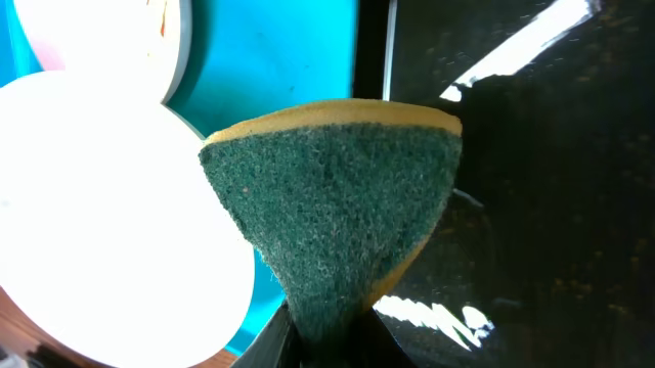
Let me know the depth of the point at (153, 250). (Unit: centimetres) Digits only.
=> 21.0
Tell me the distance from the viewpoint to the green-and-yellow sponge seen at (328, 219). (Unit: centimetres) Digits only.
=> 6.8
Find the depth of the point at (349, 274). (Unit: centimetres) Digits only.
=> 7.1
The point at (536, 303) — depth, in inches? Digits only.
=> 7.2
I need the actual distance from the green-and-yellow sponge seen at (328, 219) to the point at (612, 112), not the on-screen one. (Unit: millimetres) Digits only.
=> 161
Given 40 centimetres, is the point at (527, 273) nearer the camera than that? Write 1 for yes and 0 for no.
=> 1
